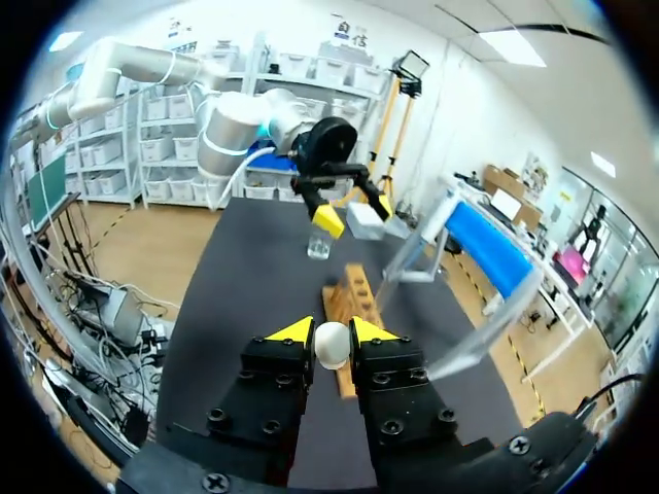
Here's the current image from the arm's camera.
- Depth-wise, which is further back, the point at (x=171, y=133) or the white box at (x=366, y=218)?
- I'd go with the point at (x=171, y=133).
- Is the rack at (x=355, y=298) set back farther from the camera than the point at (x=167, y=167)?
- No
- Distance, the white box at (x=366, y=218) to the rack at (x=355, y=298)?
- Roughly 0.37 m in a straight line.
